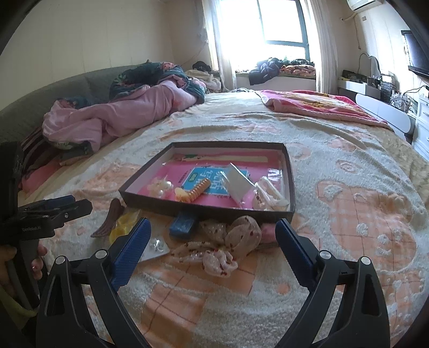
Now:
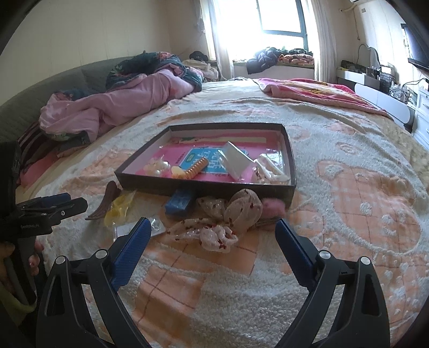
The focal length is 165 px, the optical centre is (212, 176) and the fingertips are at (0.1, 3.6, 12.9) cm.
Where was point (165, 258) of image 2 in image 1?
[169, 277]
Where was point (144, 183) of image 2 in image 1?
[147, 202]
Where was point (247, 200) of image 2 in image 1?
[247, 228]
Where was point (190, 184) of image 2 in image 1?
[193, 207]
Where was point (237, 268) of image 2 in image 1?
[236, 289]
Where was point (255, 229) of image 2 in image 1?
[254, 252]
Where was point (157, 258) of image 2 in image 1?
[162, 278]
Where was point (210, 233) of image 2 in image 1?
[212, 259]
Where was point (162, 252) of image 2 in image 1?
[166, 271]
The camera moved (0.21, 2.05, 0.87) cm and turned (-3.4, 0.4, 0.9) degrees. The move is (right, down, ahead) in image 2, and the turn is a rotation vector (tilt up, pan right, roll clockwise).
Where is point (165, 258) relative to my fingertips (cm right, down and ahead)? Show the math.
Match in image 1: (169, 277)
Lens distortion: too large to triangulate
Estimated depth ≈ 16.0 cm
Right of the camera ≈ -5.3 cm
Down from the camera ≈ 9.1 cm
Offset = (right, down, depth) - fingertips = (-5.3, 9.1, 16.0) - (0.1, 3.6, 12.9) = (-5.4, 5.5, 3.1) cm
Is that point where the fingertips would close? no
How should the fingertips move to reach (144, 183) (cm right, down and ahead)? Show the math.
Match in image 1: (147, 202)
Lens distortion: too large to triangulate
Estimated depth ≈ 25.1 cm
Right of the camera ≈ -11.1 cm
Down from the camera ≈ 1.2 cm
Offset = (right, down, depth) - fingertips = (-11.1, 1.2, 25.1) - (0.1, 3.6, 12.9) = (-11.2, -2.4, 12.2) cm
Is that point where the fingertips would close? no
